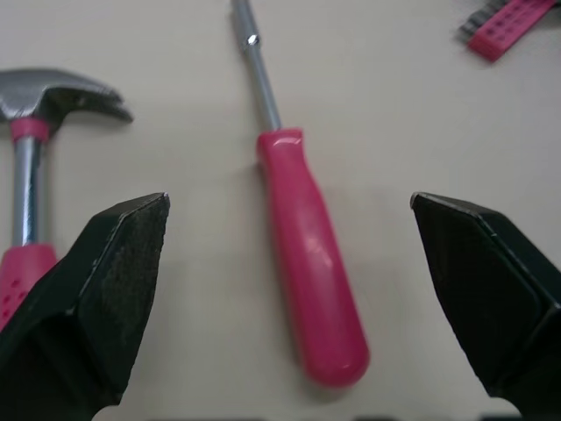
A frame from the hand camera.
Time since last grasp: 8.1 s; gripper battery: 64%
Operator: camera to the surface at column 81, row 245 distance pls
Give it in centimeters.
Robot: 6.3
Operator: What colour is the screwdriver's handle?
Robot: Bright pink
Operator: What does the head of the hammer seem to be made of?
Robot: Metal
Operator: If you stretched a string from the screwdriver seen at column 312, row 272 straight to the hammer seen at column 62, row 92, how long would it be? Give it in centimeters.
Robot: 12.7
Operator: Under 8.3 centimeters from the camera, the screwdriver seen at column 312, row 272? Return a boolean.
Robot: False
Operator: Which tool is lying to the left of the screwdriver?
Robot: A hammer is lying to the left of the screwdriver.
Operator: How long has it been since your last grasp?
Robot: 8.1 s
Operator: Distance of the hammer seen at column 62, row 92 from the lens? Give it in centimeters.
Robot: 14.2
